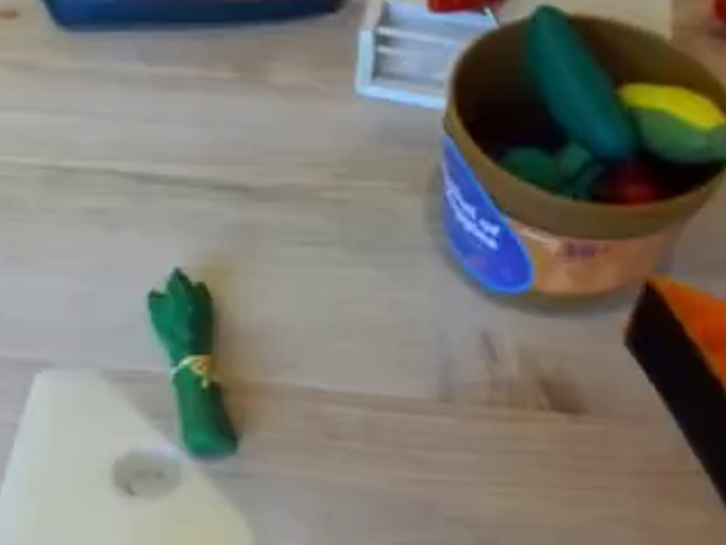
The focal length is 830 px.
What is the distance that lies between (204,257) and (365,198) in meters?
0.105

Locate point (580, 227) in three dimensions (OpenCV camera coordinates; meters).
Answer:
(0.097, -0.020, 0.394)

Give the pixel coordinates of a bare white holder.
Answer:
(104, 509)

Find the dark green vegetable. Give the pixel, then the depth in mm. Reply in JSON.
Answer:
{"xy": [195, 367], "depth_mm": 413}

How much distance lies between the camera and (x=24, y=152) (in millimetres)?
510

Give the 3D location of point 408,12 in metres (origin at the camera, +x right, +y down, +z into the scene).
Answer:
(0.028, -0.165, 0.537)

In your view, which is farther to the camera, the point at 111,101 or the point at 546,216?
the point at 111,101

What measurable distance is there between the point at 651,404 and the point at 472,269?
0.364 feet

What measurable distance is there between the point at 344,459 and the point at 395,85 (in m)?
0.261

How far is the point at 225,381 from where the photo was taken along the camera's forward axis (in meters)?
0.430

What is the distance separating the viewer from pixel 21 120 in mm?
526

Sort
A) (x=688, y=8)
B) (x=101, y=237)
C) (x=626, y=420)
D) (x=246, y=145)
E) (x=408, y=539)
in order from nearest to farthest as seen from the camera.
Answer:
(x=408, y=539) < (x=626, y=420) < (x=101, y=237) < (x=246, y=145) < (x=688, y=8)

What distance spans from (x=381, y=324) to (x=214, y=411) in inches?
4.16

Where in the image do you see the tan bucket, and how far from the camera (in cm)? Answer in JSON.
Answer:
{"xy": [571, 166], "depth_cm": 42.7}

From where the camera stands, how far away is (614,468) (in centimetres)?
42.2

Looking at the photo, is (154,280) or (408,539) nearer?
(408,539)

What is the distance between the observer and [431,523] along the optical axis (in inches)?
15.59

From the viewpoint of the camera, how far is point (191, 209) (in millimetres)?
495

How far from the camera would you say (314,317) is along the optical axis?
0.457m

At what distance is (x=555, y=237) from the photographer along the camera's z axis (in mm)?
405
